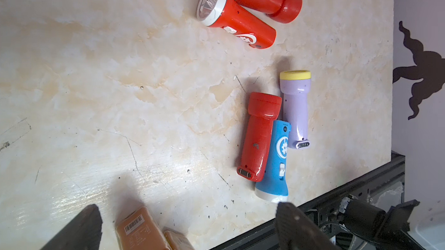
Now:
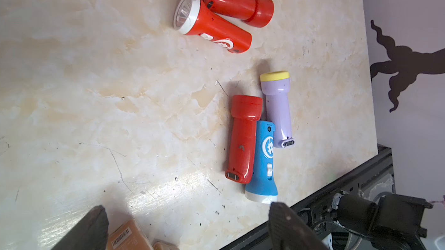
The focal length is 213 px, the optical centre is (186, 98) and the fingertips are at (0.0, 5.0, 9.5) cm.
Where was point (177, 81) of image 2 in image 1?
[196, 74]
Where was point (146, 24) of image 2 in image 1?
[169, 13]
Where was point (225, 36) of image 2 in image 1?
[249, 31]
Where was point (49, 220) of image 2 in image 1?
[66, 202]
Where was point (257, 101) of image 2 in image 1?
[276, 100]
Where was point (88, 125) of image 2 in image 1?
[106, 112]
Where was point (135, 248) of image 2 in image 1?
[148, 237]
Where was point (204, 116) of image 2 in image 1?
[220, 111]
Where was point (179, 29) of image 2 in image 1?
[203, 20]
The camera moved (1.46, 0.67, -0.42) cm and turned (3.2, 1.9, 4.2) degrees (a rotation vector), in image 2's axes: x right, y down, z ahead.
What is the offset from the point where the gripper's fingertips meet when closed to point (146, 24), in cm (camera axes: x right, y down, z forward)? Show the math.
Same point in image 1: (169, 13)
Lens distortion: small
With the camera's turn undone = (169, 13) rotated by (-3.2, -1.9, -4.2) degrees = (157, 28)
Disparity in x = 157 − 146 = 11 px
Pixels from centre = 157 − 186 = -29 px
Depth = (focal length × move right − pixels from centre × move ahead) / disparity = (213 × 1.46 − (-29) × (-0.42)) / 11 = (310.98 − 12.18) / 11 = 298.8 / 11 = 27.2 cm
Right of the camera ≈ -5.1 cm
Down from the camera ≈ -8.8 cm
Offset = (right, down, depth) − fingertips = (-5.1, -8.8, 27.2) − (0.0, 5.0, 9.5) = (-5.1, -13.8, 17.7) cm
Between the fingers? no
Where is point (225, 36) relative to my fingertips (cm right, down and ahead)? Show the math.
Same point in image 1: (249, 31)
Lens distortion: small
With the camera's turn undone = (249, 31) rotated by (-3.2, -1.9, -4.2) degrees = (236, 40)
Disparity in x = 236 − 225 = 11 px
Pixels from centre = 236 − 186 = 50 px
Depth = (focal length × move right − pixels from centre × move ahead) / disparity = (213 × 1.46 − 50 × (-0.42)) / 11 = (310.98 − (-21)) / 11 = 331.98 / 11 = 30.2 cm
Right of the camera ≈ 5.5 cm
Down from the camera ≈ -8.2 cm
Offset = (right, down, depth) − fingertips = (5.5, -8.2, 30.2) − (0.0, 5.0, 9.5) = (5.5, -13.2, 20.7) cm
Between the fingers? no
